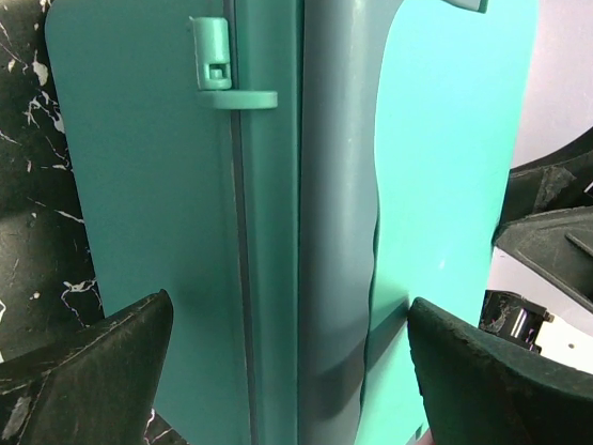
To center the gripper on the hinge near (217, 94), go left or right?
The side of the gripper that the hinge near (217, 94) is on is the left.

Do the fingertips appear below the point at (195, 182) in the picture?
Yes.

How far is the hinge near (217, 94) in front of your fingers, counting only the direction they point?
To be level with the hinge near (217, 94), the gripper must still advance 0.5 cm.

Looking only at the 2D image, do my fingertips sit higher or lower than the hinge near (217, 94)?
The fingertips are lower in the 2D image.

